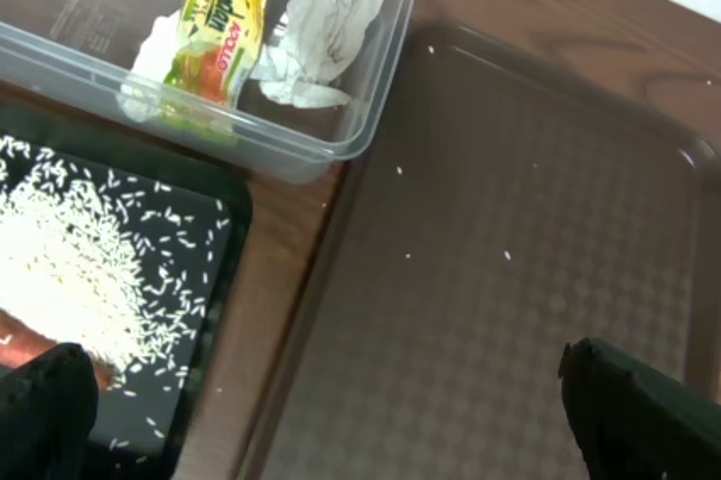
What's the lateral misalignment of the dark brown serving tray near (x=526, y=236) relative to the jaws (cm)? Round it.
Right: 15 centimeters

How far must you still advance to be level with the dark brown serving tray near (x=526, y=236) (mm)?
275 millimeters

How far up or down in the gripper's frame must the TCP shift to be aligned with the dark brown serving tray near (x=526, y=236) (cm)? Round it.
Down: 15 centimeters

